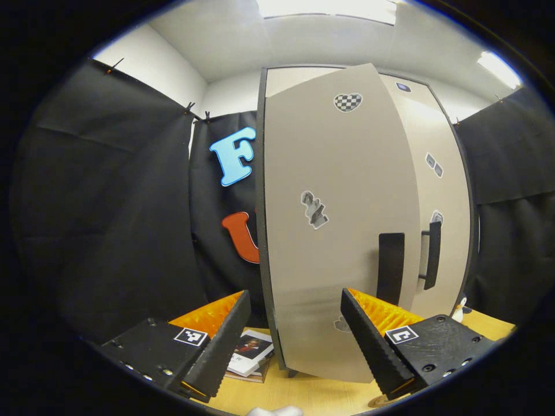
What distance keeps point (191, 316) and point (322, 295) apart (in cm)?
22.9

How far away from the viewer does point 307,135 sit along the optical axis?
11.11 inches

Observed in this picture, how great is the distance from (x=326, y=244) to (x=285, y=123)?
248mm

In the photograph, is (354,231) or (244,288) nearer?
(354,231)

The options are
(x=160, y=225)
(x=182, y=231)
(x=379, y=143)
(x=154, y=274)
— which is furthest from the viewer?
(x=182, y=231)

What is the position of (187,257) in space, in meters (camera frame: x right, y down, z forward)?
(-0.448, 0.273, 0.799)

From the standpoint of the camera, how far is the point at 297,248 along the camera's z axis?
0.940 feet

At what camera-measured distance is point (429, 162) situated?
0.760 ft

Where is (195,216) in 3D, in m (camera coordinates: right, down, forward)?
(-0.425, 0.051, 0.891)

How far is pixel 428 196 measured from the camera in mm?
226

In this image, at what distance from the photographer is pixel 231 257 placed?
2.935 ft

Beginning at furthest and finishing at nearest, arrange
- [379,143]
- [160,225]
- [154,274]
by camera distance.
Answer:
[160,225] → [154,274] → [379,143]

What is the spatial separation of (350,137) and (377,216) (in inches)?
5.49

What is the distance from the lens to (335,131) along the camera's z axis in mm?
257

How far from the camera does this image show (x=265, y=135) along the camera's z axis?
32.8 cm

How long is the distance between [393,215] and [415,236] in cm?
4.8

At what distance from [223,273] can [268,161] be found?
31.24 inches

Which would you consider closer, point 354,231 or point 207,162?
point 354,231

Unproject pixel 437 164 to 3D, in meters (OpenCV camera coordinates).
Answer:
(0.290, -0.094, 0.235)

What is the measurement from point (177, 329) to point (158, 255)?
2.484 feet

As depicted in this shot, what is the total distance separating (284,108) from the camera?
312mm

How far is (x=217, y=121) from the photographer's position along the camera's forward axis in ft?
3.145

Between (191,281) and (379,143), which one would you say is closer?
(379,143)
